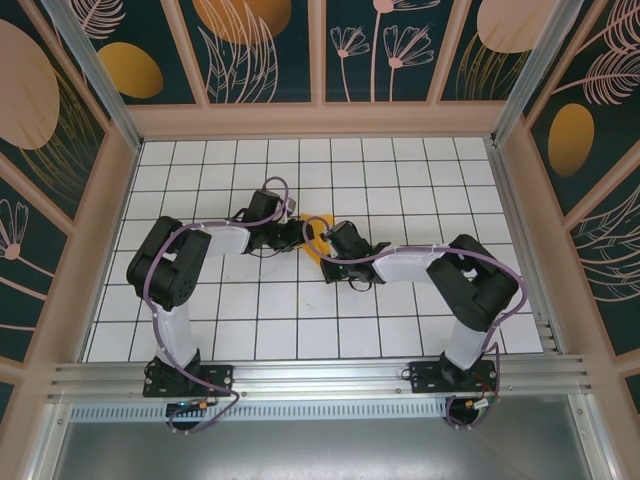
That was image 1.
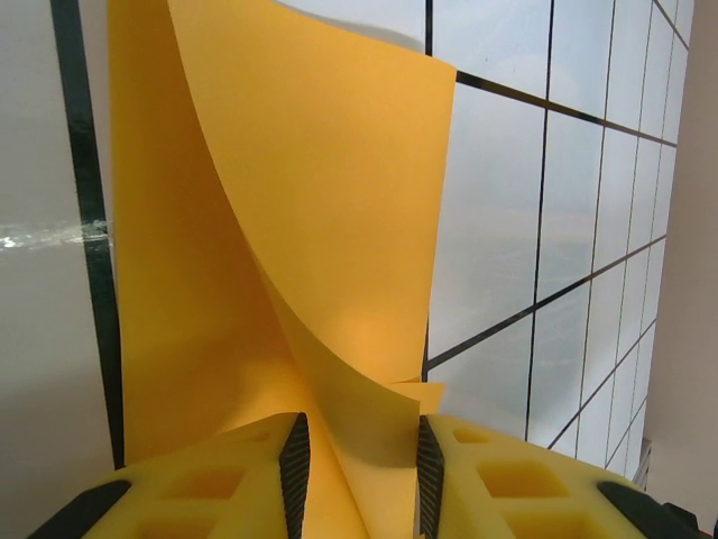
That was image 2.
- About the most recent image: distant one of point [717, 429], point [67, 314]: point [717, 429]
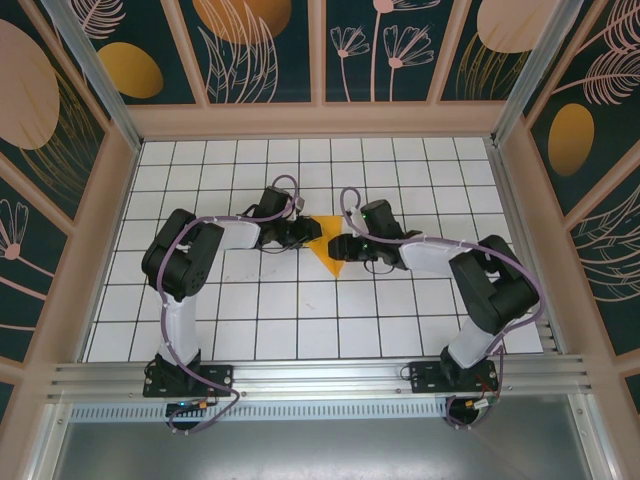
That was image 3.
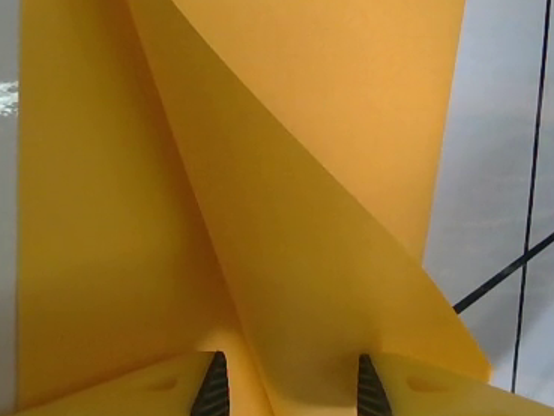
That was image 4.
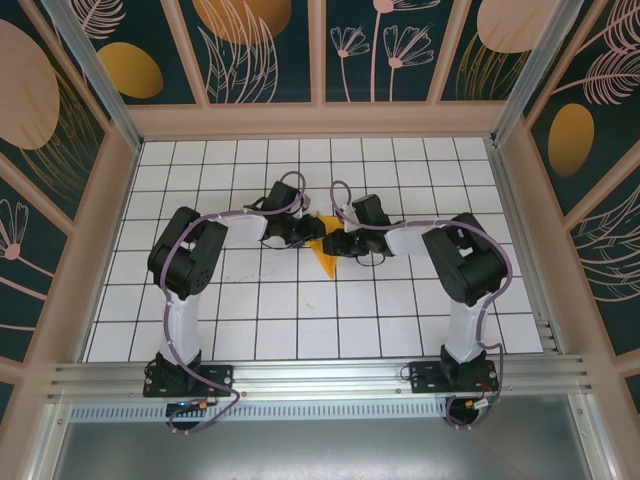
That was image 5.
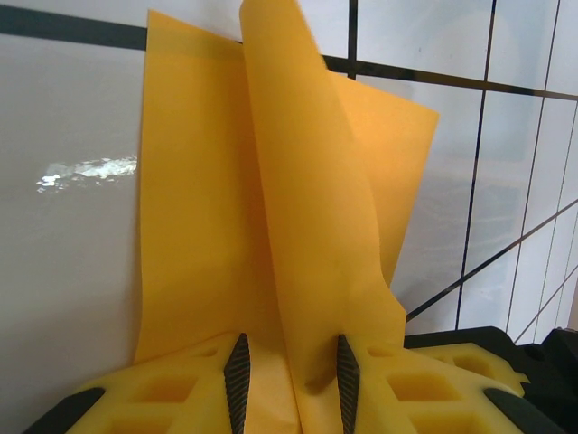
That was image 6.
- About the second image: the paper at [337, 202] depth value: 0.11 metres
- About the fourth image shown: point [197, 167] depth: 0.09 metres
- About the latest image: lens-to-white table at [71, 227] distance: 0.06 metres
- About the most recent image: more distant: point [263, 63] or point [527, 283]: point [527, 283]
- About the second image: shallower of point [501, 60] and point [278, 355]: point [278, 355]
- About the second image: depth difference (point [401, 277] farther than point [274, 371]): 0.03 metres
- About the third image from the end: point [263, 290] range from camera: 0.09 metres
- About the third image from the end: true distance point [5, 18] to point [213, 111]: 0.03 metres
